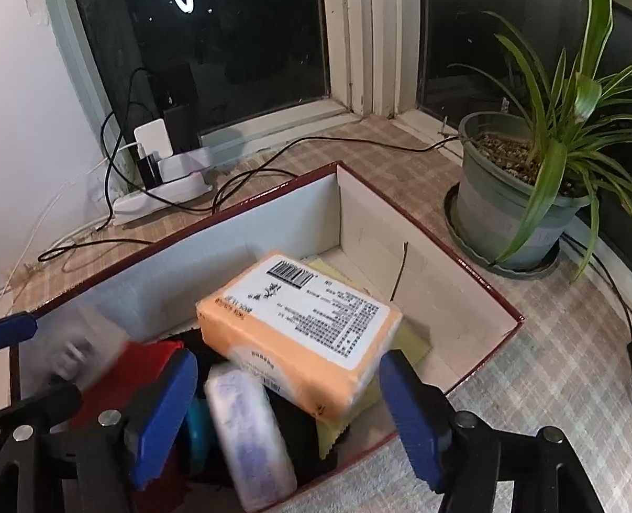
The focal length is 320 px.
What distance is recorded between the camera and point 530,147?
10.86 inches

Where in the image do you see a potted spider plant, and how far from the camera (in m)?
[511,199], 0.249 m

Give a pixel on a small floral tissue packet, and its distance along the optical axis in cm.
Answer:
[249,435], 13.3 cm

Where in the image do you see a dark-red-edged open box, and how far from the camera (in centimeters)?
[443,246], 20.2 centimeters

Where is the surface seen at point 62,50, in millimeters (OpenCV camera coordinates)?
(-282, -246, 227)

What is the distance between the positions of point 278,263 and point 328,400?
0.098 meters

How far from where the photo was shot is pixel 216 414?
13.9cm

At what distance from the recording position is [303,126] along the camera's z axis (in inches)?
20.07

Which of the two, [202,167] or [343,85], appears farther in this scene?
[343,85]

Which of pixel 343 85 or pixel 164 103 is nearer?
pixel 164 103

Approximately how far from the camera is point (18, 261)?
337 millimetres

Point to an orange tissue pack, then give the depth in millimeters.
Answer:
[301,325], 181 millimeters

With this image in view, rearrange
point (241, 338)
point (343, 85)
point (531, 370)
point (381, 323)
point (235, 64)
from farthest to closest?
point (343, 85)
point (235, 64)
point (531, 370)
point (381, 323)
point (241, 338)

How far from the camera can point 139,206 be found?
37.3cm

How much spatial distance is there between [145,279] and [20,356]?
12.7 centimetres

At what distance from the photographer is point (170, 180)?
1.261 feet

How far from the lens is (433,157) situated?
0.443 metres

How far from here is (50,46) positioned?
8.27 inches

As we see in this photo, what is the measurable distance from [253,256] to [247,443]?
0.173 metres

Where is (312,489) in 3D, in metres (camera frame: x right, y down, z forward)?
(0.001, 0.100, 0.114)

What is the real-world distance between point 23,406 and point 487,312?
24.8cm
